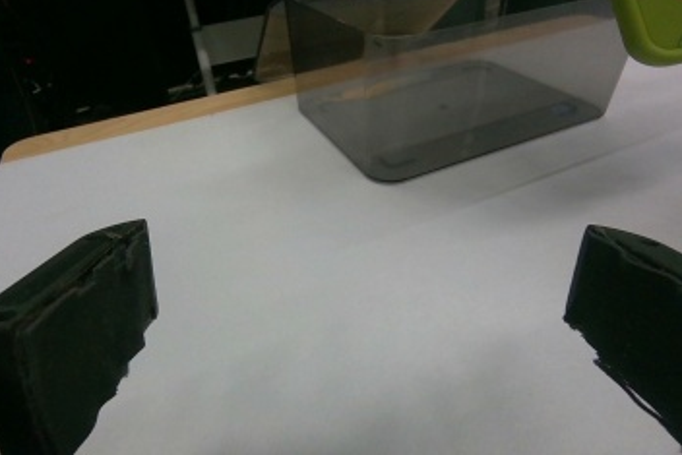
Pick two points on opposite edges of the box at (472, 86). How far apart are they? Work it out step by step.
Real size ≈ 25.4 cm
Edge pixels: (297, 86), (615, 86)
Apparent size = 615 − 297 = 318 px
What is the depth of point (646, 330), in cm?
6.7
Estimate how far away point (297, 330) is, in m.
0.20
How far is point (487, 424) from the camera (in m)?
0.16
